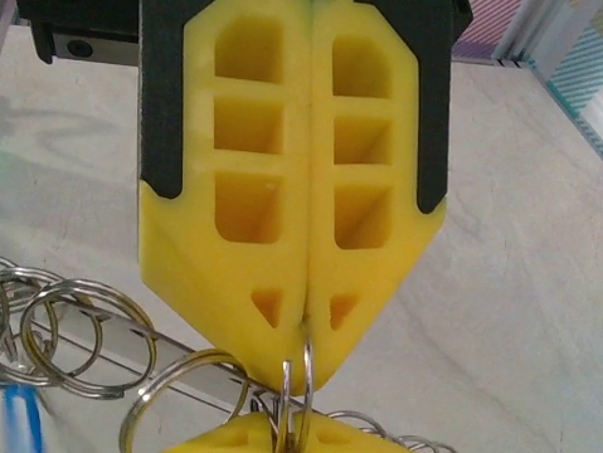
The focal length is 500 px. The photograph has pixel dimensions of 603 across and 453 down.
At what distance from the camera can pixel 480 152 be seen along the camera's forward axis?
23.27 inches

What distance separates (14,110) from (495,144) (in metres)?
0.53

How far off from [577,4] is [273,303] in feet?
2.74

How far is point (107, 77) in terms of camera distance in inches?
20.87

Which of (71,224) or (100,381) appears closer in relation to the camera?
(100,381)

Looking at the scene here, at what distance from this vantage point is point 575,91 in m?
0.73

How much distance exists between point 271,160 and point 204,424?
11.13 inches

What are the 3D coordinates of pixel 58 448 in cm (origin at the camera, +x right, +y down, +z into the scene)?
(-14.8, 13.5, 28.6)

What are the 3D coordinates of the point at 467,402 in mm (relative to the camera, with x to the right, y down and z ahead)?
(125, 133, 372)

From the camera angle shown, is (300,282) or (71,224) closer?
(300,282)

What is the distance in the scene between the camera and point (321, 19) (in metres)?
0.08

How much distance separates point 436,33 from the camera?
0.09m

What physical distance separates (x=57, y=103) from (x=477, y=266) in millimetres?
438

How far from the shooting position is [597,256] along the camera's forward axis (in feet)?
1.70

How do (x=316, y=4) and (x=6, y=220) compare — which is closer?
(x=316, y=4)

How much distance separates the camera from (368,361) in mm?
375

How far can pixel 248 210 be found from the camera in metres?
0.08
